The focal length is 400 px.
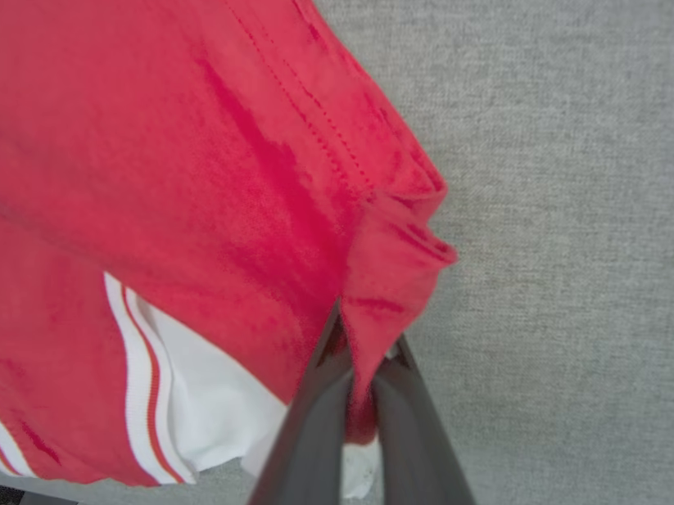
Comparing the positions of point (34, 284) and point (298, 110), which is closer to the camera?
point (298, 110)

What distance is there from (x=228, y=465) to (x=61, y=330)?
81 millimetres

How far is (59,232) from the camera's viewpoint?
139 mm

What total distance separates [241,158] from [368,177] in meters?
0.041

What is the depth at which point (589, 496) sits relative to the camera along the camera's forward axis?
133 mm

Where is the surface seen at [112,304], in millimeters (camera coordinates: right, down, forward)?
(-80, 18, 143)

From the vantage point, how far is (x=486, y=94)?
0.121m

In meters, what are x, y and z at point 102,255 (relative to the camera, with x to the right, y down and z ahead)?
(-0.080, 0.001, 0.137)

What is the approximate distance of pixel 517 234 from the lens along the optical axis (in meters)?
0.124

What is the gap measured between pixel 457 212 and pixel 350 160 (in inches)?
1.47

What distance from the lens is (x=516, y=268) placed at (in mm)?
125

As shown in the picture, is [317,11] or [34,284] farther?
[34,284]

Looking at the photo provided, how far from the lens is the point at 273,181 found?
0.127 meters

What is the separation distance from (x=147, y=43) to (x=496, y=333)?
146 mm

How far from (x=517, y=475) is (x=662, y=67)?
138mm

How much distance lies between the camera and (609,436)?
129mm

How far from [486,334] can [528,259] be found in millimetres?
28

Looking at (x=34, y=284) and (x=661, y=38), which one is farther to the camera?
(x=34, y=284)

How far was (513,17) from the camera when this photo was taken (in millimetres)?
118

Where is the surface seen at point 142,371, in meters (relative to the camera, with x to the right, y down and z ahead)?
(-0.070, 0.043, 0.144)

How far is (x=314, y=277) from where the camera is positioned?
0.420 ft
